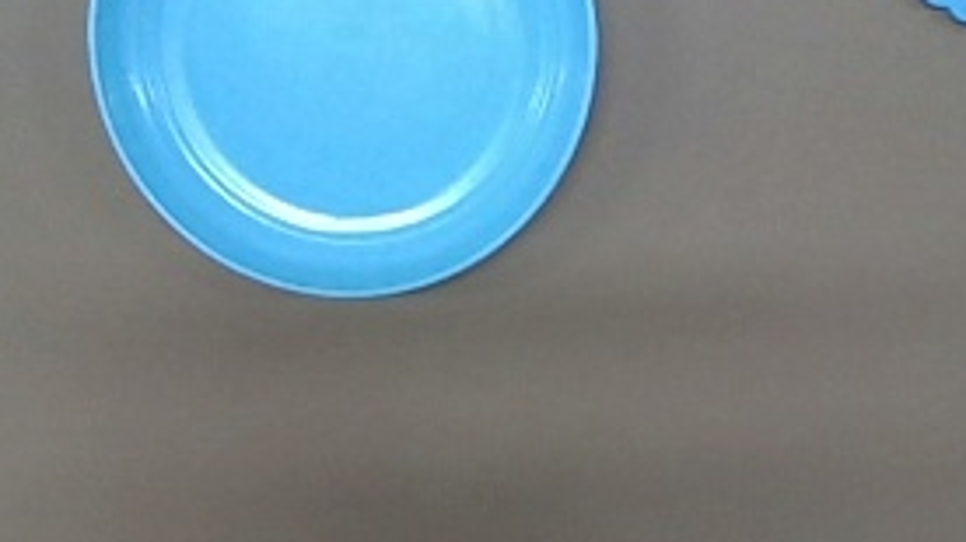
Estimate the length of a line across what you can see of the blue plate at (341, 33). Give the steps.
Actual size ≈ 19.7 cm
Edge pixels: (92, 38), (596, 38)
Size in pixels = 596 - 92 = 504 px
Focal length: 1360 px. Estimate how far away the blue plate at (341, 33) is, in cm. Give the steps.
Depth = focal length · actual size / size in pixels = 1360 · 19.7 / 504 = 53.2 cm
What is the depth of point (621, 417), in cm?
58.2
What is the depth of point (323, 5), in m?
0.54
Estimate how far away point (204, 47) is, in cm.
54.4
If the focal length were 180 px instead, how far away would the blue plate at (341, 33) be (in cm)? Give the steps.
Depth = focal length · actual size / size in pixels = 180 · 19.7 / 504 = 7.0 cm
